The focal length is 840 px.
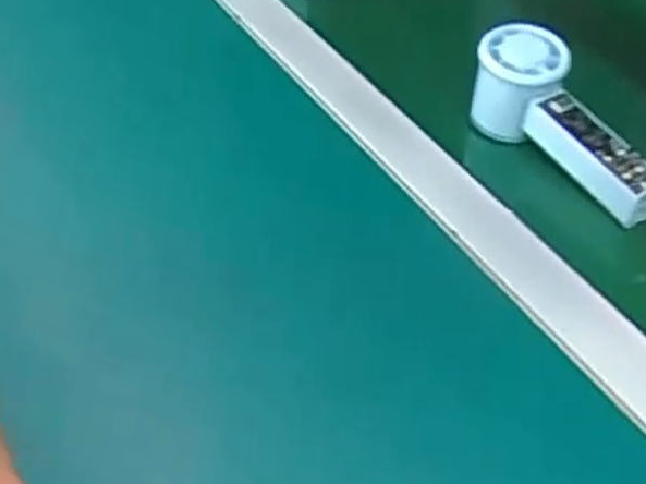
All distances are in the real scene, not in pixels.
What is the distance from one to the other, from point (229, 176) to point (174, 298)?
1.016 feet

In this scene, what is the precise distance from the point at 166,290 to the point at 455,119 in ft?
1.546

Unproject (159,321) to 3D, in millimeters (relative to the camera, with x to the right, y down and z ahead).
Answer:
(-217, 105, 1124)

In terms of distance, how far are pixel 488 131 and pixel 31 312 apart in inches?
36.06

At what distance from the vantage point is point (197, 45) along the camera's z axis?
2.506 feet

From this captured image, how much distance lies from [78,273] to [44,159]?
0.183 metres

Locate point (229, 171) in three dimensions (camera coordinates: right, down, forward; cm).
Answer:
(-9.7, -7.3, 88.0)

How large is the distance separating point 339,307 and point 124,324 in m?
0.451

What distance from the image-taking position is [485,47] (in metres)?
0.534

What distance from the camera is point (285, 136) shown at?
0.733 meters

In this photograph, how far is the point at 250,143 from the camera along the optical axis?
799 mm

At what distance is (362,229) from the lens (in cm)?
70.2

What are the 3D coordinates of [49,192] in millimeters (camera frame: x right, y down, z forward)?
(-366, -66, 1139)

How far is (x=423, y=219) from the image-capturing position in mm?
555

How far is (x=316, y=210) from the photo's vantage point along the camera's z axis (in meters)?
0.783

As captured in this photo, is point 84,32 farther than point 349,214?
Yes

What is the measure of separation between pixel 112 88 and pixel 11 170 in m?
0.274

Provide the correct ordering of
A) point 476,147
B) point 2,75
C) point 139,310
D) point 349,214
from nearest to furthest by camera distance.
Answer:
point 476,147 → point 349,214 → point 2,75 → point 139,310

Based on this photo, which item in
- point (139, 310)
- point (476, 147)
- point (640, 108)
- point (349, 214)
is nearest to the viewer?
point (476, 147)

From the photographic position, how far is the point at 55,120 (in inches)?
41.17

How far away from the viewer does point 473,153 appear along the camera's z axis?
597 millimetres

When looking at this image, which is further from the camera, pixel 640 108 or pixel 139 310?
pixel 139 310

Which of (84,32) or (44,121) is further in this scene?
(44,121)
